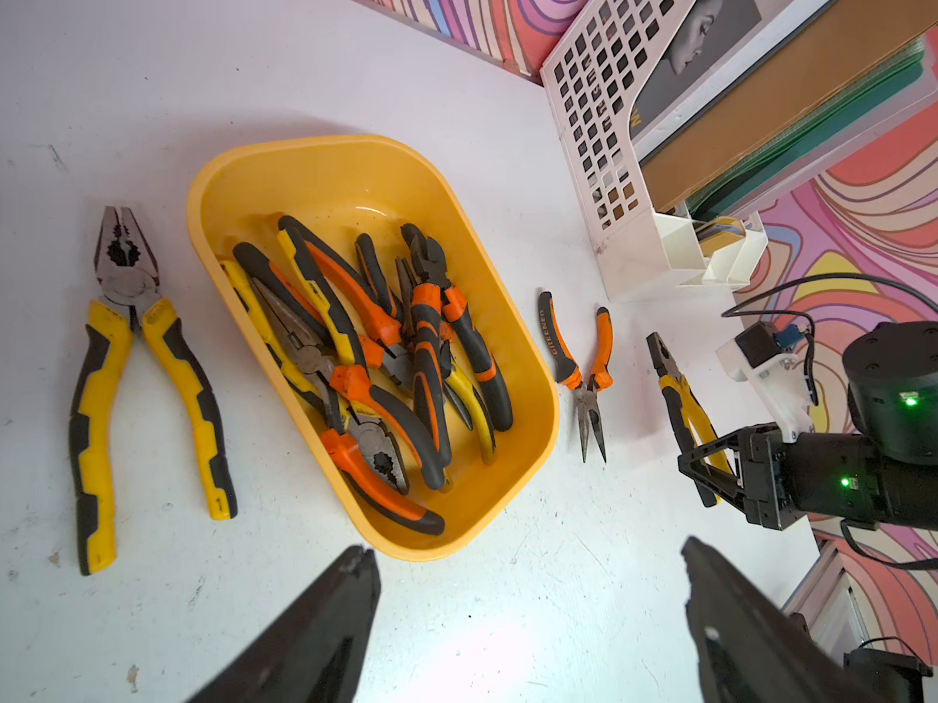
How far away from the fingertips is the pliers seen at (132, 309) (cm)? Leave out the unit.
25
